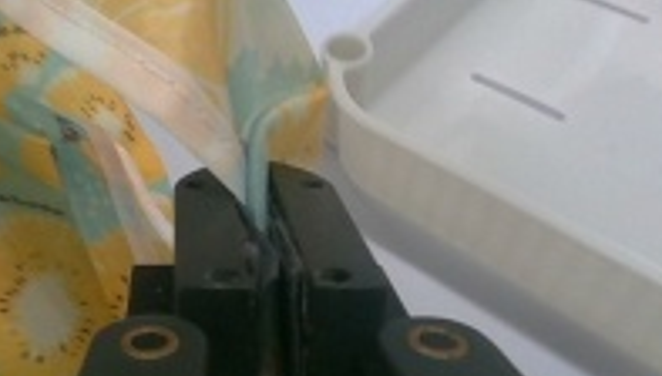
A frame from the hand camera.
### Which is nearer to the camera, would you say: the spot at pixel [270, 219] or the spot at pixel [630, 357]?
The spot at pixel [270, 219].

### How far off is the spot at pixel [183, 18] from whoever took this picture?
Approximately 102 millimeters.

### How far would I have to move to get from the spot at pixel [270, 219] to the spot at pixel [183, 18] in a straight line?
Approximately 32 millimeters.

